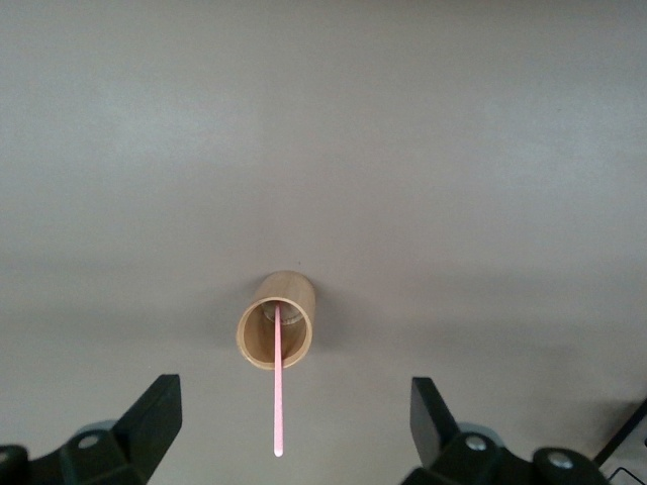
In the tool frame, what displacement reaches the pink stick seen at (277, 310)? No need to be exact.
left: 5 centimetres, down: 6 centimetres, forward: 32 centimetres

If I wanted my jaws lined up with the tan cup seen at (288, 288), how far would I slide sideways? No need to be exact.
left: 3 centimetres

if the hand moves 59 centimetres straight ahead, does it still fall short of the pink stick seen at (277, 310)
no

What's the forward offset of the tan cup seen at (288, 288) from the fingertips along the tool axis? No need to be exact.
28 centimetres

